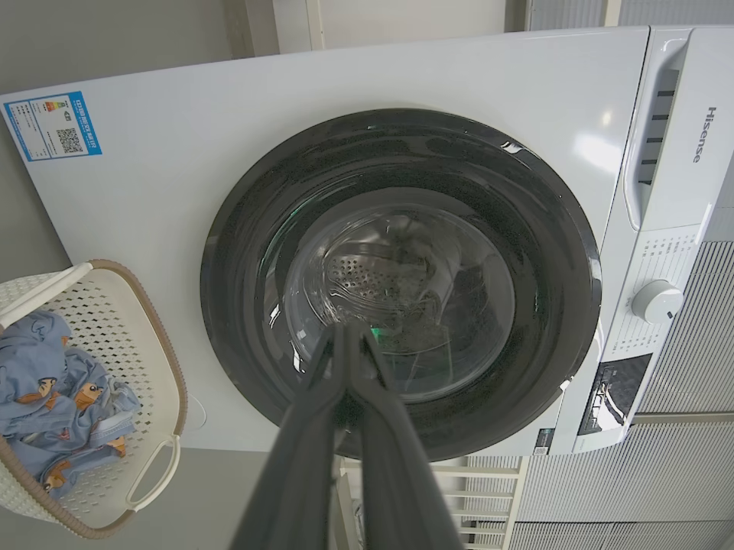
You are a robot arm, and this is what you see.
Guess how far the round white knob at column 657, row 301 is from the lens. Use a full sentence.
From the lens, the round white knob at column 657, row 301 is about 441 millimeters away.
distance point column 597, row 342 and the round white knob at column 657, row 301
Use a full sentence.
The real-world distance between point column 597, row 342 and the round white knob at column 657, row 301 is approximately 84 millimeters.
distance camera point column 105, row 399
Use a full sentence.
The camera depth at point column 105, row 399 is 471 millimeters.
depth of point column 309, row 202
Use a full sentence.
The distance from the camera to point column 309, row 202 is 391 millimeters.
